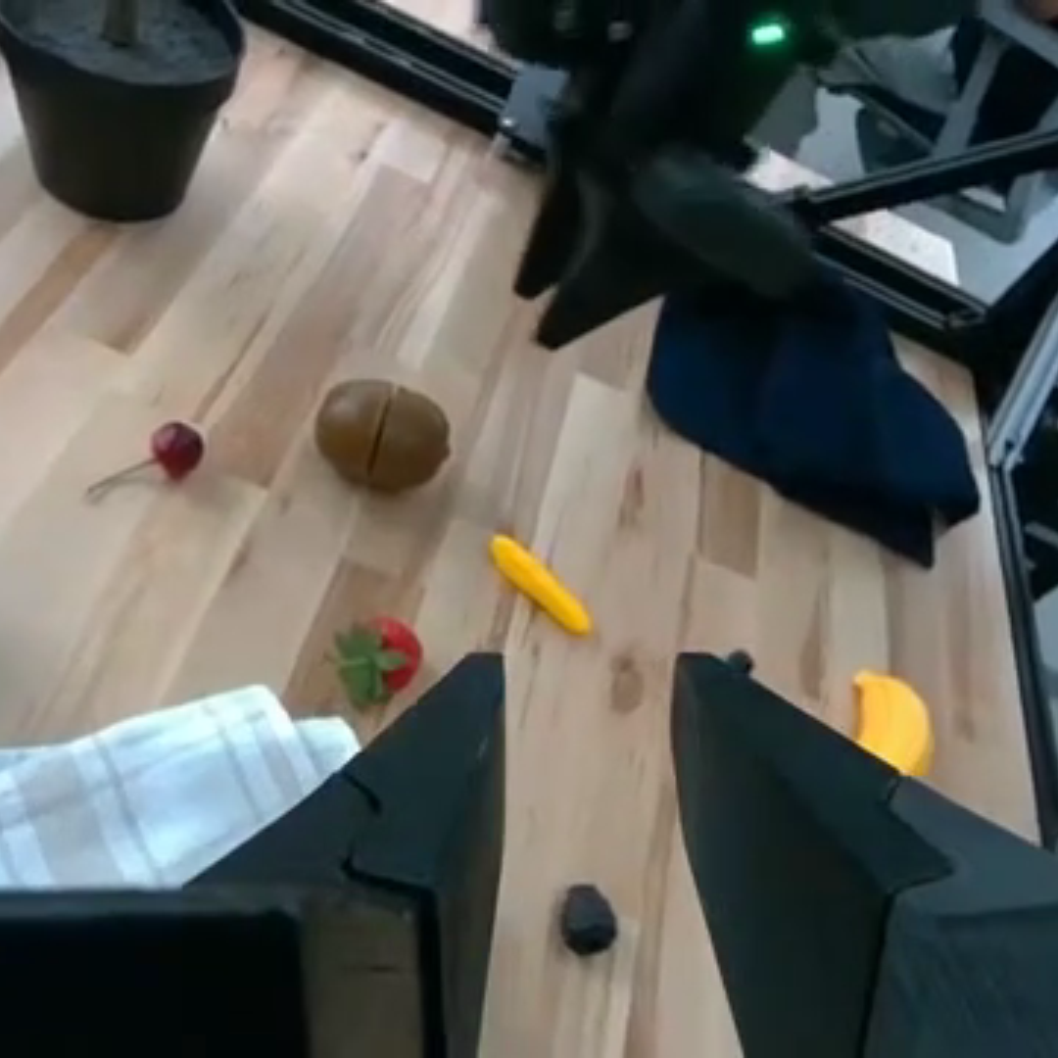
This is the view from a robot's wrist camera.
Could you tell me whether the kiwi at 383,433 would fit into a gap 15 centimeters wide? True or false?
true
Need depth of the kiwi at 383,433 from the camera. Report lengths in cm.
45.6 centimeters
